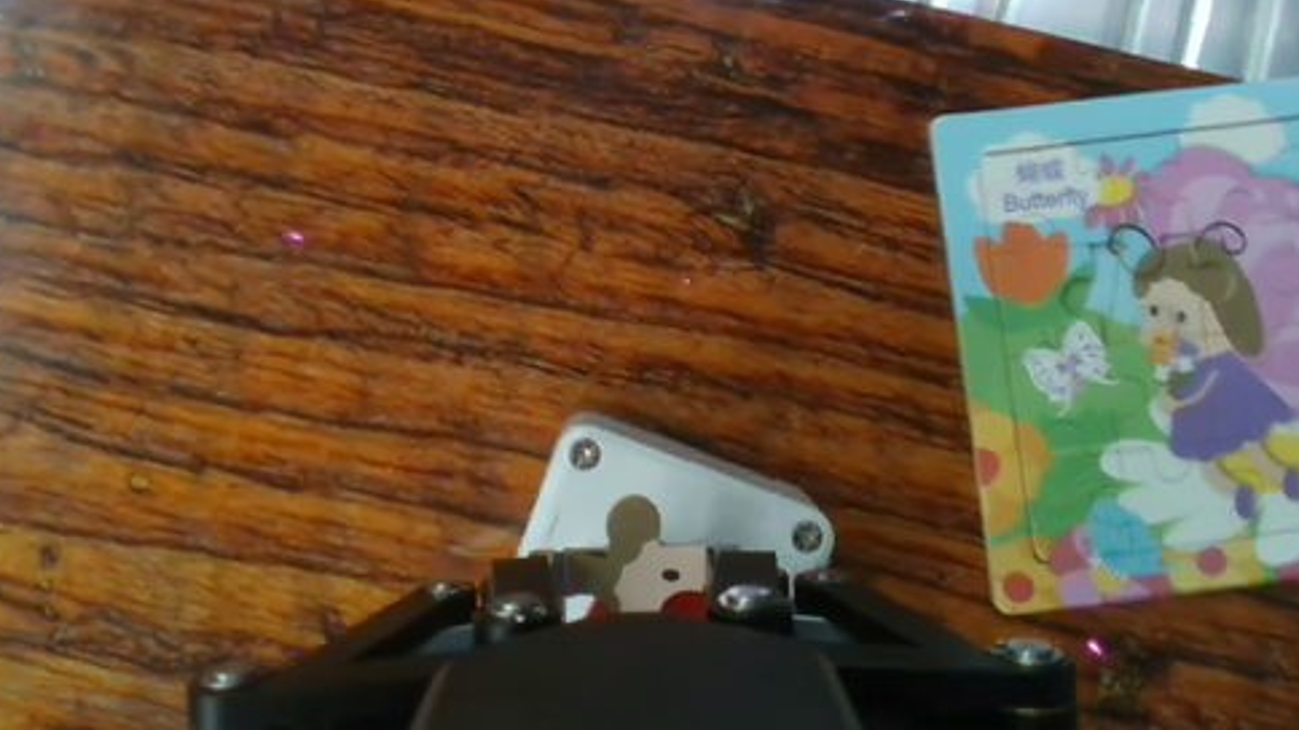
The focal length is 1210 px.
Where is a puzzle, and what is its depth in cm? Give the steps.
Position in the image: (1192, 248)
Endpoints: (1173, 92), (1238, 584)
Apparent span = sqrt((1238 - 1173)^2 + (584 - 92)^2) = 496 px
Physical span ≈ 14.8 cm
Distance from the camera = focal length * physical span / apparent span = 1210 * 14.8 / 496 = 36.1 cm
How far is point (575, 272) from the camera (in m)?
0.363
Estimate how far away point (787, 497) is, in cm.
29.9
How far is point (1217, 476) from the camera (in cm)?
36.3
